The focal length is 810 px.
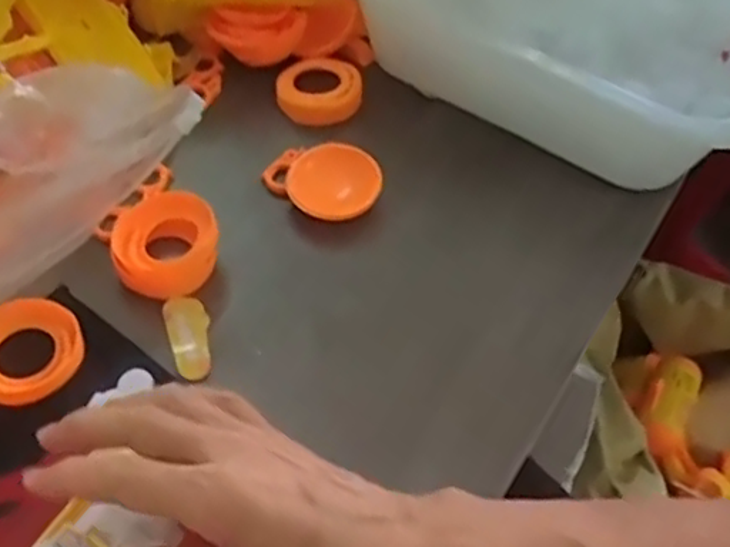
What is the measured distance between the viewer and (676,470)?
1.06 m

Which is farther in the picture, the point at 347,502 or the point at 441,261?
the point at 441,261

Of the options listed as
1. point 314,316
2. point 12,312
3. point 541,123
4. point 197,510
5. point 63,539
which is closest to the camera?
point 197,510

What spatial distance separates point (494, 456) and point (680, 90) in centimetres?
23.1

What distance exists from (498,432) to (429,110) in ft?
0.75

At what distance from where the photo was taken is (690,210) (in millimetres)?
1505

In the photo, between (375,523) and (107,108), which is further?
(107,108)

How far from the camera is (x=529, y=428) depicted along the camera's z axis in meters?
0.44

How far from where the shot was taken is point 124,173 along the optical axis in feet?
1.34

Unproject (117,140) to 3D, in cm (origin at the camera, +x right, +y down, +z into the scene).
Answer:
(-11.9, -6.4, 38.5)

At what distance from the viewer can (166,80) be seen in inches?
20.74

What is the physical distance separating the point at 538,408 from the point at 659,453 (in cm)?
69.2

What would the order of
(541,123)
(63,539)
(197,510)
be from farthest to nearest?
(541,123) → (63,539) → (197,510)

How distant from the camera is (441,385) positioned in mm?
448

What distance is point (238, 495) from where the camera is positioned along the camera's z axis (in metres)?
0.28

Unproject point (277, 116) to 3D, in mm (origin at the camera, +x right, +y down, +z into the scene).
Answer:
(-59, -105, 542)

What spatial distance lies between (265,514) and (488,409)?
19.1 cm

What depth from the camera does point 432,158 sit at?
1.730 feet

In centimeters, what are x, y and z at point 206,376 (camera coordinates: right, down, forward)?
(-8.4, 5.5, 42.8)

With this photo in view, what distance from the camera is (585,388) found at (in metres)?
0.71

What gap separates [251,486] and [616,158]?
322mm

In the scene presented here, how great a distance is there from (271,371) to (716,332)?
0.84 metres

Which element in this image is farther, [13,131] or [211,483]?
[13,131]
